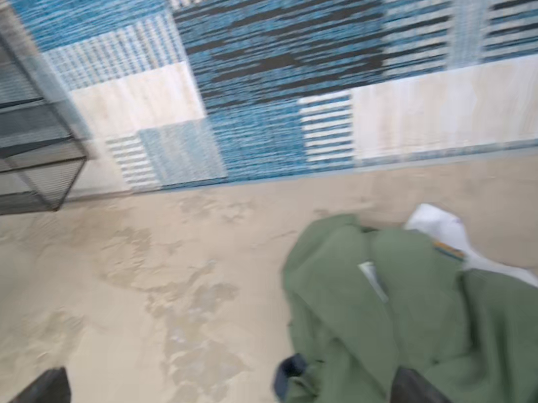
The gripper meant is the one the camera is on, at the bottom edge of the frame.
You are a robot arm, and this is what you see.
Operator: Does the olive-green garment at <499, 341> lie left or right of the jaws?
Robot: Right
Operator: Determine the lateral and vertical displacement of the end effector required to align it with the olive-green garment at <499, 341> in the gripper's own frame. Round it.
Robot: Right by 7in / down by 4in
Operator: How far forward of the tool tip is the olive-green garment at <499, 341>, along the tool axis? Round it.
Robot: About 4in
